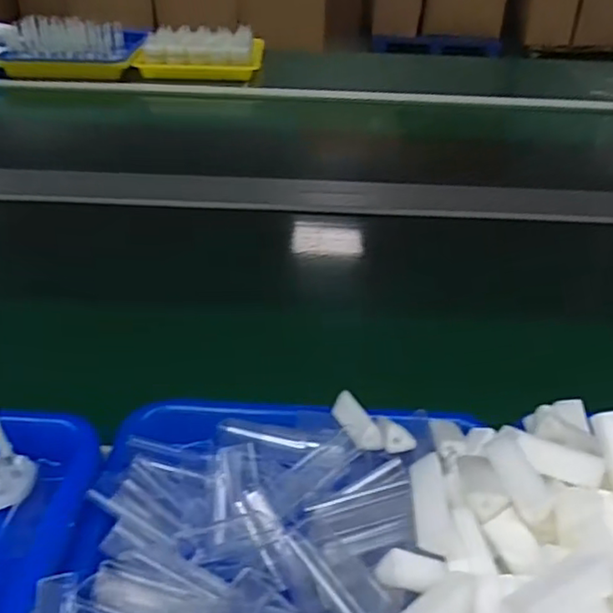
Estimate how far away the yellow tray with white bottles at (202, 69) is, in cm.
133.5
